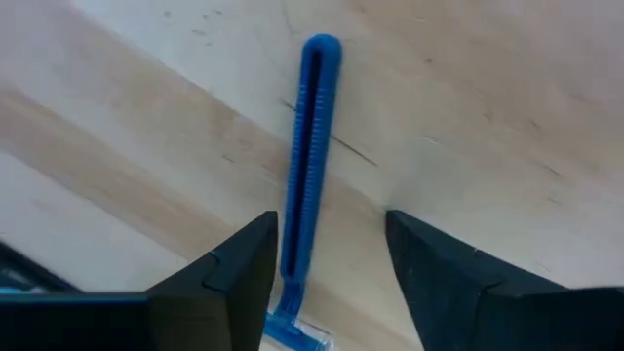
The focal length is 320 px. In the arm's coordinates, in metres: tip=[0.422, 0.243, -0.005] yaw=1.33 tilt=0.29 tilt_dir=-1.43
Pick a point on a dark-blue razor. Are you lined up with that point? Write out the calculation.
Dark-blue razor: pixel (304, 146)
Spot straight below the gripper: (341, 230)
Gap right in the image ≈ -0.012 m
Gap up in the image ≈ 0.031 m
Image right, in the arm's axes = (cos(yaw), sin(yaw)) = (cos(1.33), sin(1.33)) = (0.238, 0.971)
Image up, in the arm's axes = (-sin(yaw), cos(yaw)) = (-0.971, 0.238)
Move = gap right × image right + gap up × image up = -0.012 × (0.238, 0.971) + 0.031 × (-0.971, 0.238) = (-0.033, -0.004) m
Goal = tip + move = (0.422, 0.243) + (-0.033, -0.004) = (0.389, 0.239) m
Distance to move = √((-0.033)² + (-0.004)²) = 0.033 m
Lined up (within 0.02 m)? 0.033 ≥ 0.02, so no
